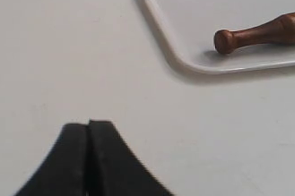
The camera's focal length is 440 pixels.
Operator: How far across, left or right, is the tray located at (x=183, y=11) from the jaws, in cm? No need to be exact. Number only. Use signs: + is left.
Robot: -11
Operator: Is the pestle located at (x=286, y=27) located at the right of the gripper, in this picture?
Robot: yes
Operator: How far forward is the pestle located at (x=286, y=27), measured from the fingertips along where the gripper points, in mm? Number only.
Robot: 282
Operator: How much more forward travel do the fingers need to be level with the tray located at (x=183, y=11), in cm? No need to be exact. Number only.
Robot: 36
